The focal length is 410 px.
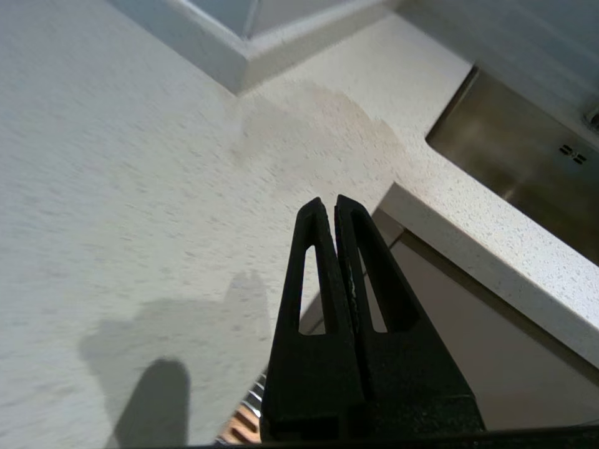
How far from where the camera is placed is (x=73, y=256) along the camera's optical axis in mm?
262

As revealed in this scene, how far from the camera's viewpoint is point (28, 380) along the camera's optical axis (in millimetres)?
212

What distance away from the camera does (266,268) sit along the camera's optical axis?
1.002 feet

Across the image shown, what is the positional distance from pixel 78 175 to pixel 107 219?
4.6 centimetres

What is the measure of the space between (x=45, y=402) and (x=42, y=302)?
0.192 feet

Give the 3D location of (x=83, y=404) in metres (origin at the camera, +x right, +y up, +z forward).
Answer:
(-0.114, -0.095, 0.213)

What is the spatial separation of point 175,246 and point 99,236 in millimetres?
50

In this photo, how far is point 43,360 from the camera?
220 mm

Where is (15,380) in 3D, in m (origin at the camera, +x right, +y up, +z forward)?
(-0.148, -0.081, 0.210)

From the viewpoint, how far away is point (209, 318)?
0.267m

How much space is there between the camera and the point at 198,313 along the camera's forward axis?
267 millimetres

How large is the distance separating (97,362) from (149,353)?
0.091 feet

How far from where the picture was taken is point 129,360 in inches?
9.24

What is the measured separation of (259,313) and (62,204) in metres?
0.156

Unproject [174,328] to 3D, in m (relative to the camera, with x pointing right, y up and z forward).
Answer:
(-0.079, -0.065, 0.255)

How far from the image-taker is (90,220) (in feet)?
0.929

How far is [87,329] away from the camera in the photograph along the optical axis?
23.8cm

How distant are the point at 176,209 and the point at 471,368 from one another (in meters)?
0.442
